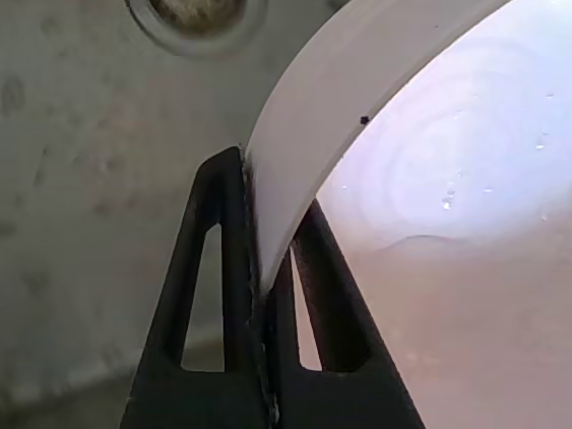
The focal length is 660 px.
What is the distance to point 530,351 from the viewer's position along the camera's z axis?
0.645 ft

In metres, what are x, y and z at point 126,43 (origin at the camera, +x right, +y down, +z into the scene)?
(-0.122, -0.131, 0.489)

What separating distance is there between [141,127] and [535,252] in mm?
350

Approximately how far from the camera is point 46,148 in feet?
1.511

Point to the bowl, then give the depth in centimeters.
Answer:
[556, 203], 19.5 centimeters

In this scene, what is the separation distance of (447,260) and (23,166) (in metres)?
0.348

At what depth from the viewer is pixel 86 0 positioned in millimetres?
479

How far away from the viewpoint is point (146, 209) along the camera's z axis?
48.7 centimetres

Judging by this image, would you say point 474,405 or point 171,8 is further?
point 171,8

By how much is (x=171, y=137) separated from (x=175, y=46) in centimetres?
7.2

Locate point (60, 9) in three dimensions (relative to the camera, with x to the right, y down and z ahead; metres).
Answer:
(-0.168, -0.153, 0.470)

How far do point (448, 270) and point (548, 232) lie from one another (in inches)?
1.13

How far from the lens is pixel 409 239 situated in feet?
0.645

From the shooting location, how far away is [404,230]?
0.640 feet

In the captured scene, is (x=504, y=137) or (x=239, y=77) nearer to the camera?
(x=504, y=137)

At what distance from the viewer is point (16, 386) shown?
44.2 cm

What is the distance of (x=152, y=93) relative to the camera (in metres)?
0.496
